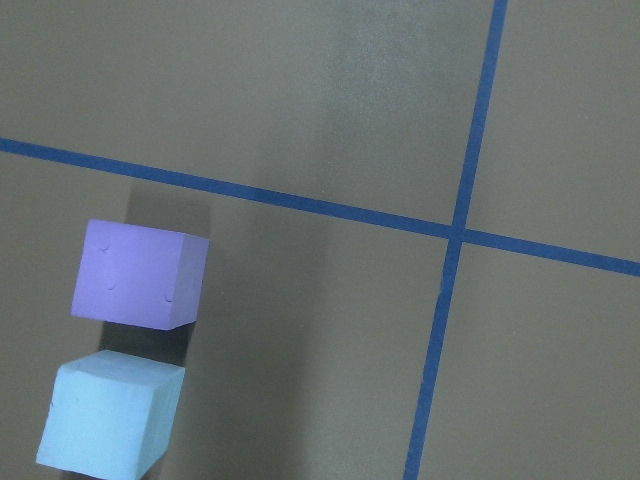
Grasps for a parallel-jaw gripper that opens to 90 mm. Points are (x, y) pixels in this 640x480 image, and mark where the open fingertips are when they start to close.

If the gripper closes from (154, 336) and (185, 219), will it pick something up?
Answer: Yes

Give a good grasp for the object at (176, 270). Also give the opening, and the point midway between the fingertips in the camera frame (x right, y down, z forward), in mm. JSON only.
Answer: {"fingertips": [[122, 334], [179, 216]], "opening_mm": 85, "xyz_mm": [-112, 24, 305]}

